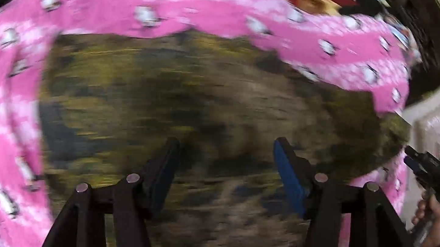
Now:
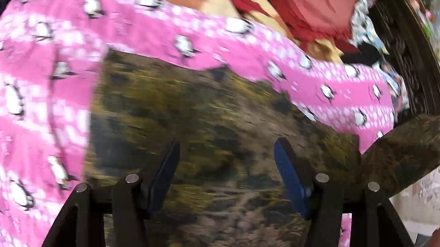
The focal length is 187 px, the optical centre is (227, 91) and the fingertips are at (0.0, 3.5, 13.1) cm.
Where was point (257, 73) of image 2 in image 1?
[233, 31]
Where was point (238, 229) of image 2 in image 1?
[231, 225]
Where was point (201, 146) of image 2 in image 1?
[155, 124]
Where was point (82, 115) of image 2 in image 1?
[32, 107]
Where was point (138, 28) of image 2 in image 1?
[95, 9]
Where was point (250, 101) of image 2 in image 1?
[221, 60]
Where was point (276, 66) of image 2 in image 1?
[258, 21]
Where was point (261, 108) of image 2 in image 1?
[237, 67]
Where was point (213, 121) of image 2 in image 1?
[171, 90]
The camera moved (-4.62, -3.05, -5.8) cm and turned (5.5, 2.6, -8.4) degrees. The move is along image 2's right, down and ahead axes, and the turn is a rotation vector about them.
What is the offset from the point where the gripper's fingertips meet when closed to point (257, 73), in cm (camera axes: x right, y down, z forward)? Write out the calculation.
Same point in image 1: (233, 31)
Lens distortion: small
Corrected for the turn = (233, 31) rotated by (-5.5, -2.6, 8.4) degrees = (232, 51)
Disparity in x = 232 - 257 = -25 px
Pixels from centre = 232 - 227 = 5 px
Depth = (focal length * move right - pixels from centre * move ahead) / disparity = (187 * (-4.62) - 5 * (-5.8)) / (-25) = (-863.94 - (-29)) / (-25) = -834.94 / (-25) = 33.4 cm
Right of the camera = (x - centre x) * depth / focal length = (257 - 227) * 33.4 / 187 = 5.4 cm
Down from the camera = (y - centre y) * depth / focal length = (73 - 91) * 33.4 / 187 = -3.2 cm
Offset = (right, down, depth) - fingertips = (5.4, -3.2, 33.4) - (0.0, 3.5, 13.1) = (5.4, -6.7, 20.3) cm
Between the fingers? no
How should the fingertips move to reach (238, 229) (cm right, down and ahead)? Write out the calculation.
Same point in image 1: (231, 225)
Lens distortion: too large to triangulate
Depth by eye: about 22.3 cm
Right of the camera: about 1.7 cm
Down from the camera: about 20.7 cm
Offset = (right, down, depth) - fingertips = (1.7, 20.7, 22.3) - (0.0, 3.5, 13.1) = (1.7, 17.2, 9.2) cm
Between the fingers? no
